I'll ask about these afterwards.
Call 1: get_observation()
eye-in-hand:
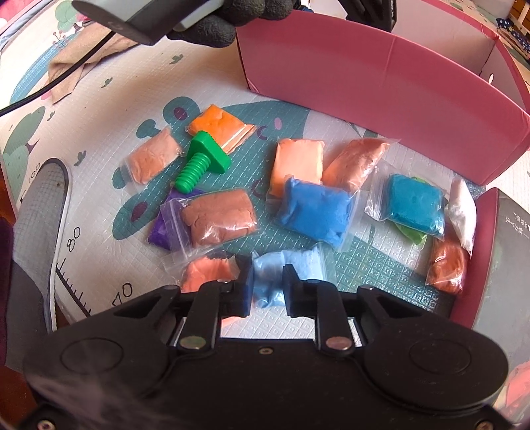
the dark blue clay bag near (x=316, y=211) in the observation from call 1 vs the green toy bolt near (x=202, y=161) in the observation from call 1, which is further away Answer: Probably the green toy bolt.
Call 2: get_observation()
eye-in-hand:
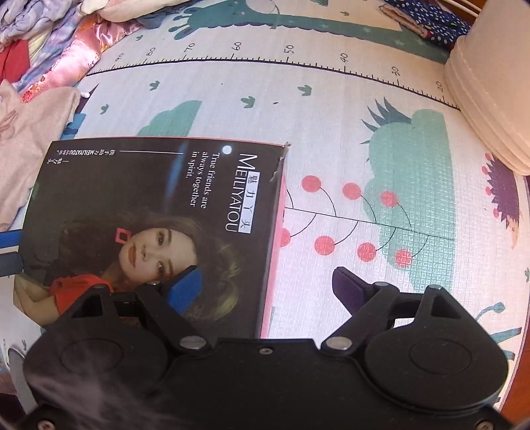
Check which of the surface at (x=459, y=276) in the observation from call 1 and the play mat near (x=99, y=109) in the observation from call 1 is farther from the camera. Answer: The play mat near (x=99, y=109) in the observation from call 1, it's more distant.
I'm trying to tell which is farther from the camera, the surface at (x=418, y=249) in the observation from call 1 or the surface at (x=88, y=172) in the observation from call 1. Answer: The surface at (x=88, y=172) in the observation from call 1 is the farther one.
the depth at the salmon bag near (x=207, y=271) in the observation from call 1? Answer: Approximately 0.18 m.
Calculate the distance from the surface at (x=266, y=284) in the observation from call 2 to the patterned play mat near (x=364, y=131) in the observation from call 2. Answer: Approximately 0.27 m.
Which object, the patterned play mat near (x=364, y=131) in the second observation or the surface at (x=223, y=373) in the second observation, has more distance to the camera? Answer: Looks like the patterned play mat near (x=364, y=131) in the second observation.
